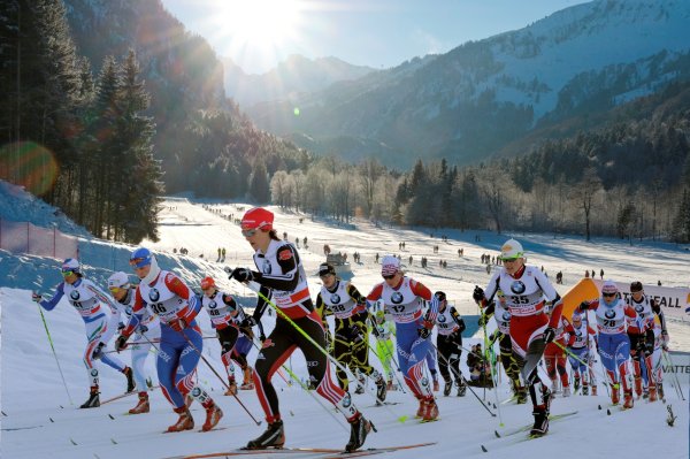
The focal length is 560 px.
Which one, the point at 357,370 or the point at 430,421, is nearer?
the point at 430,421

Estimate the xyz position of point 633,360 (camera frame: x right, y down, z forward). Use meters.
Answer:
(6.27, 2.86, 12.12)

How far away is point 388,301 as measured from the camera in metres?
9.07

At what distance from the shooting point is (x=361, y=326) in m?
11.0

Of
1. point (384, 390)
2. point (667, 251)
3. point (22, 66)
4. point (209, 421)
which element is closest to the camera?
point (209, 421)

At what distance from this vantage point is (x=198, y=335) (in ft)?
26.4

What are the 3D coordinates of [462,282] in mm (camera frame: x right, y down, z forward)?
(9369, 4205, 44219)

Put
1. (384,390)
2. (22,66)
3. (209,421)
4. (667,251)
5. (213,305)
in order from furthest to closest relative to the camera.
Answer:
(667,251) > (22,66) > (213,305) > (384,390) > (209,421)

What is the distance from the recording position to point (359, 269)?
5050 cm

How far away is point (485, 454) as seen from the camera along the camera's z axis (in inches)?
230

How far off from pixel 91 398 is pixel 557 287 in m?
37.7

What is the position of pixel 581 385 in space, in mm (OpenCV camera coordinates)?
(6857, 4538, 16141)

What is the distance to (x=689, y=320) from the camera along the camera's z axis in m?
29.1

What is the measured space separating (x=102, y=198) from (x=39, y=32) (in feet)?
38.2

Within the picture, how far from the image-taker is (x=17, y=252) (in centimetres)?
2178

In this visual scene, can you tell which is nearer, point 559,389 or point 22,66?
point 559,389

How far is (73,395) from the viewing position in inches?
468

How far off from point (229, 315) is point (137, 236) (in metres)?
32.4

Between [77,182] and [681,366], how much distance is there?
4247 cm

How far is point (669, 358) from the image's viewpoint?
61.2 ft

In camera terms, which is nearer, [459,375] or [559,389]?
[459,375]

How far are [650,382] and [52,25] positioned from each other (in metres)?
39.1

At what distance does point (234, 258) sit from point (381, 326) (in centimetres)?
4385
